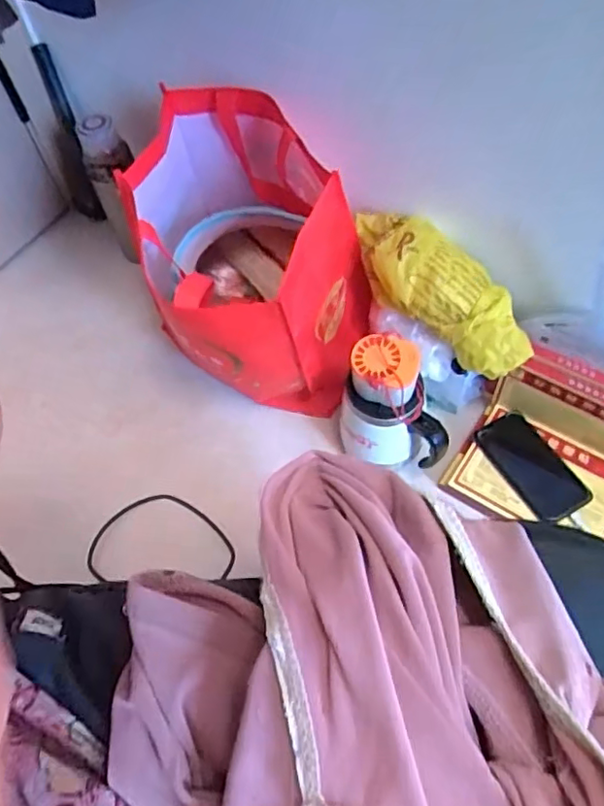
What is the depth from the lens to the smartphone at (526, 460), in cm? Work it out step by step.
Edge pixels: (486, 424), (573, 521)
True size across the view ≈ 15.9 cm
Size in pixels = √((573 - 486)² + (521 - 424)²) = 130 px
Focal length ≈ 600 px
Depth = focal length × true size / size in pixels = 600 × 15.9 / 130 = 73.4 cm
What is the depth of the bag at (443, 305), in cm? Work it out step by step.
Edge pixels: (355, 216), (531, 357)
True size across the view ≈ 24.4 cm
Size in pixels = √((531 - 355)² + (357 - 216)²) = 226 px
Depth = focal length × true size / size in pixels = 600 × 24.4 / 226 = 64.8 cm
